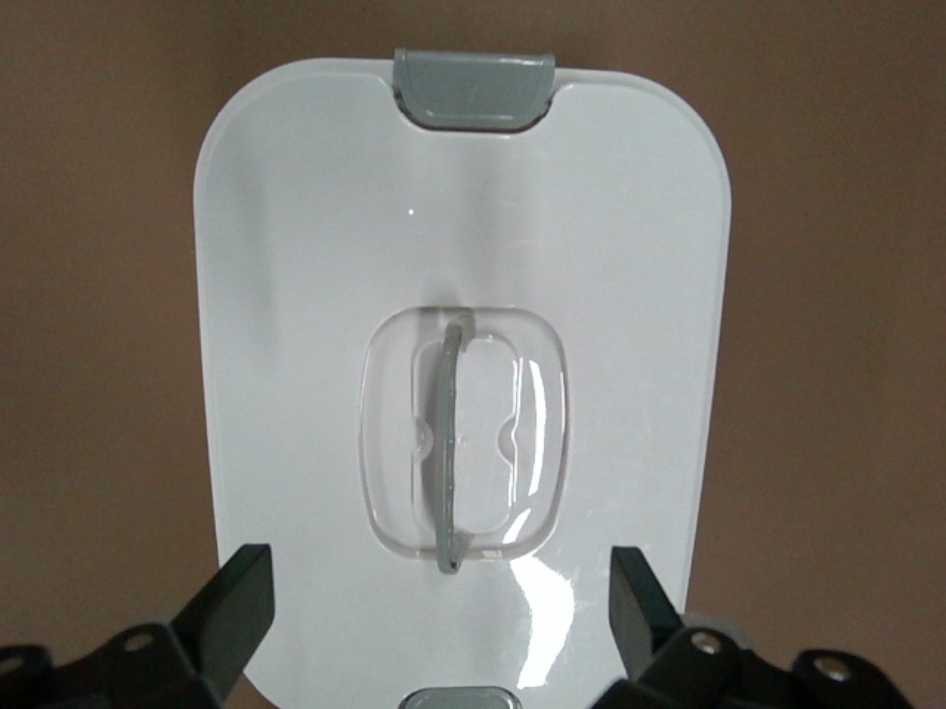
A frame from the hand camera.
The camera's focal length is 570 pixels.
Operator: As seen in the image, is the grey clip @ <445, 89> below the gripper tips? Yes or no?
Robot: No
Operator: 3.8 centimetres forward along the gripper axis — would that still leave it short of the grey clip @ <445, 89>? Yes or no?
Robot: Yes
